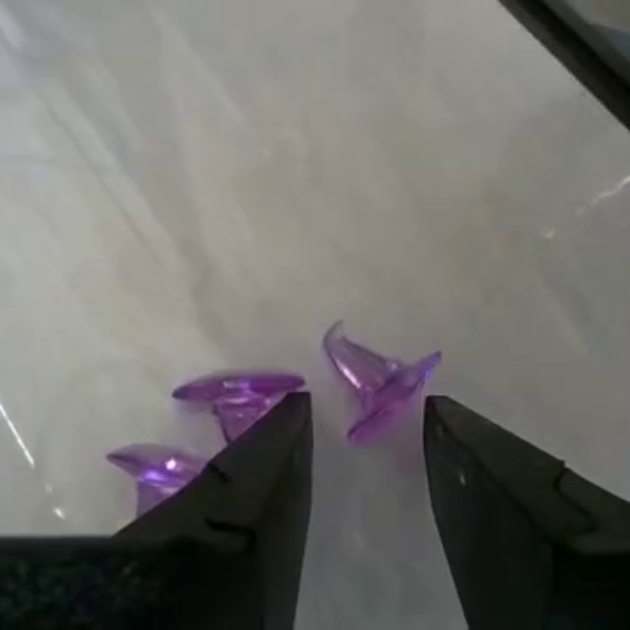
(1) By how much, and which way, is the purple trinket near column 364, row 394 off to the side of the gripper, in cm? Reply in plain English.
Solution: The side-to-side move that centers the gripper on the purple trinket near column 364, row 394 is 0.1 cm to the left.
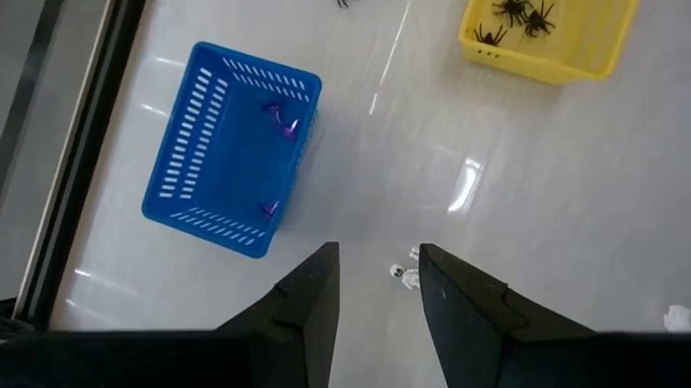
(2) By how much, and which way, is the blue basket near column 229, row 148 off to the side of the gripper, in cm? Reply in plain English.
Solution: The side-to-side move that centers the gripper on the blue basket near column 229, row 148 is 12.6 cm to the left.
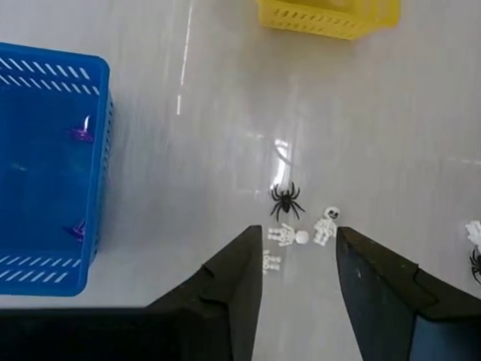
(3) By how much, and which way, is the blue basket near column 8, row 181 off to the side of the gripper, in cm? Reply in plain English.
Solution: The side-to-side move that centers the gripper on the blue basket near column 8, row 181 is 21.1 cm to the left.
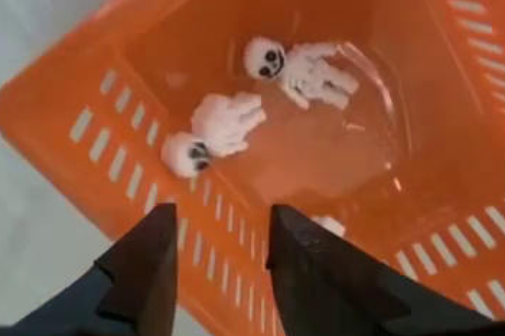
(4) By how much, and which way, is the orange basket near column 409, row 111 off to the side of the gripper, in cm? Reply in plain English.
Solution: The side-to-side move that centers the gripper on the orange basket near column 409, row 111 is 6.2 cm to the right.
